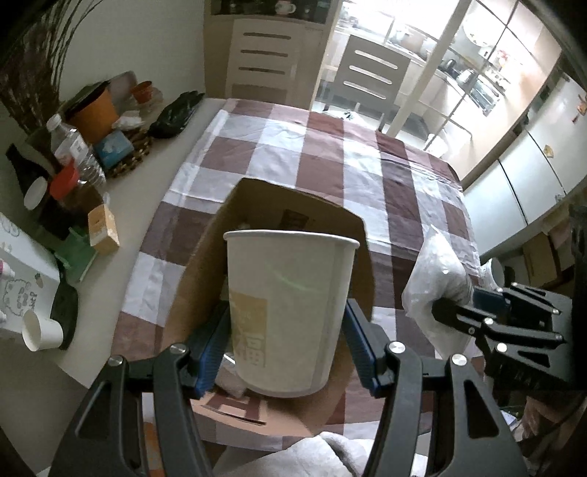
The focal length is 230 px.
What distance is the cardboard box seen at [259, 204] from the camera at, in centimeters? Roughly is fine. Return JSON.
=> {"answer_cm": 26}
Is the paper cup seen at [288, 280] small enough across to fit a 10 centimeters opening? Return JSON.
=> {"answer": true}
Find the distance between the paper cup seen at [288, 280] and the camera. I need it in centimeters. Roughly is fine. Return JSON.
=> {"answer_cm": 9}
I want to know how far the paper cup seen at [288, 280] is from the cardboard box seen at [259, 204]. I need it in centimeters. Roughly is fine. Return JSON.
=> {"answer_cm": 19}
